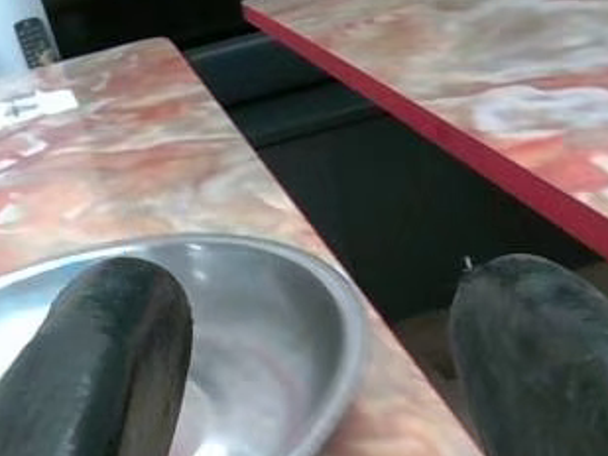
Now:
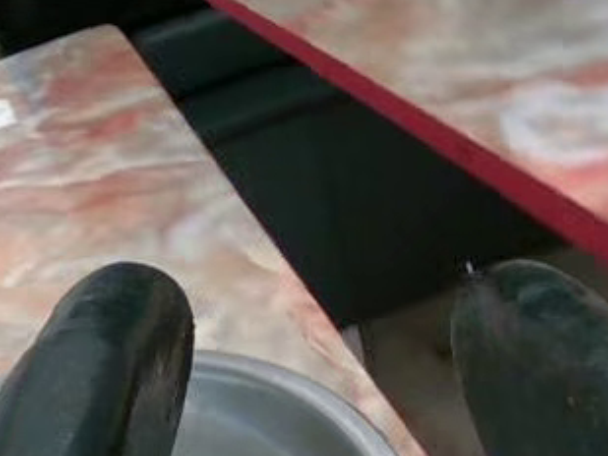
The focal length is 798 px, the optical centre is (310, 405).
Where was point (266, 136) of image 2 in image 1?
[293, 145]
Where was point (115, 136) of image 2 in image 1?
[162, 119]
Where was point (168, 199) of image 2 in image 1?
[203, 162]
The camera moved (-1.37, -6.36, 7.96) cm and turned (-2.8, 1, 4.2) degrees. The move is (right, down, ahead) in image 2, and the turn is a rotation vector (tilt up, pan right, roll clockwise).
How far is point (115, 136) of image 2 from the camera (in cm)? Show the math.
Match in image 1: (162, 119)
Lens distortion: small
Corrected for the turn = (162, 119) rotated by (2.8, -1, -4.2) degrees = (122, 86)
Shift in y = 86 - 136 = -50 px
Pixels from centre = 86 - 405 = -319 px
Depth = (focal length * move down - pixels from centre * move ahead) / shift = (798 * (-6.36) - (-319) * 7.96) / (-50) = (-5075.28 - (-2539.24)) / (-50) = -2536.04 / (-50) = 50.7 cm
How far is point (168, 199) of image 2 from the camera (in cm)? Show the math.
Match in image 1: (203, 162)
Lens distortion: small
Corrected for the turn = (203, 162) rotated by (2.8, -1, -4.2) degrees = (168, 127)
Shift in y = 127 - 199 = -72 px
Pixels from centre = 127 - 405 = -278 px
Depth = (focal length * move down - pixels from centre * move ahead) / shift = (798 * (-6.36) - (-278) * 7.96) / (-72) = (-5075.28 - (-2212.88)) / (-72) = -2862.4 / (-72) = 39.8 cm
